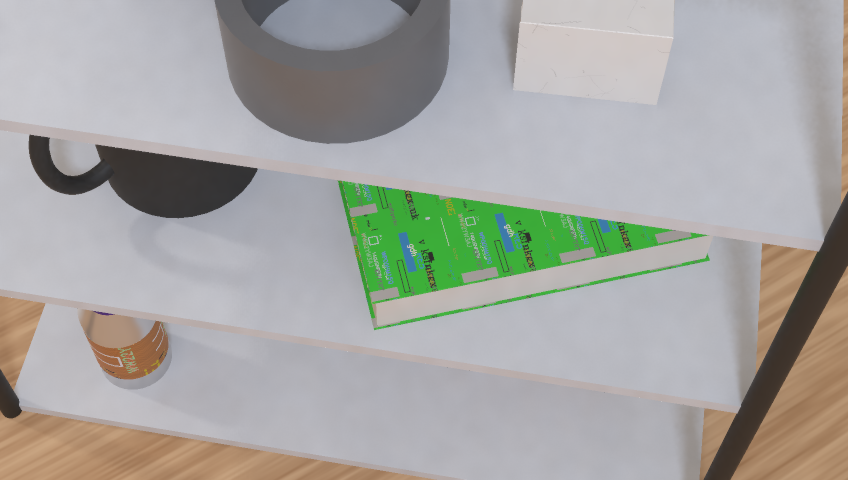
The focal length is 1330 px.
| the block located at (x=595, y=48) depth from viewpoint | 0.540 m. |
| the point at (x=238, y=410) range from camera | 0.839 m. |
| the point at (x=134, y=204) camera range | 0.723 m. |
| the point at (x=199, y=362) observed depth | 0.856 m. |
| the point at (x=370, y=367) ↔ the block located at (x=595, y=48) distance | 0.368 m. |
